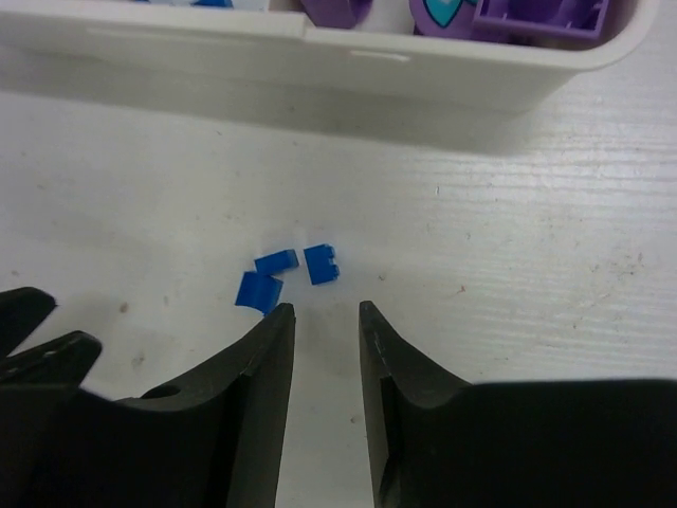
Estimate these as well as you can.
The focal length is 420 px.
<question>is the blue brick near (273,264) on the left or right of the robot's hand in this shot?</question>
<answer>left</answer>
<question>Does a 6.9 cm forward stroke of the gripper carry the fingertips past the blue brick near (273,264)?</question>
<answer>yes</answer>
